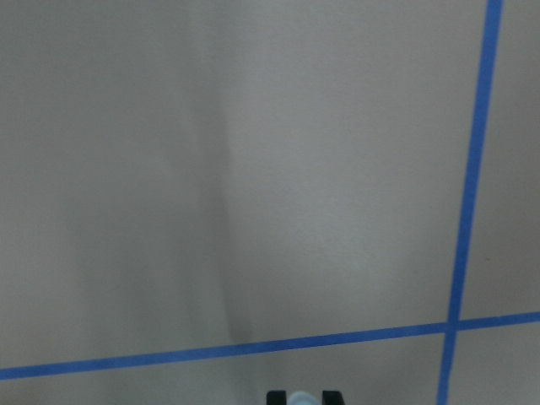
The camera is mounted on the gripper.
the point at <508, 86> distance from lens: 24.4 centimeters
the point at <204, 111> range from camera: 23.0 centimeters
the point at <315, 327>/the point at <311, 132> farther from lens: the point at <315, 327>
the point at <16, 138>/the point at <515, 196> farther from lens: the point at <515, 196>
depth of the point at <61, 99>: 22.0 centimeters
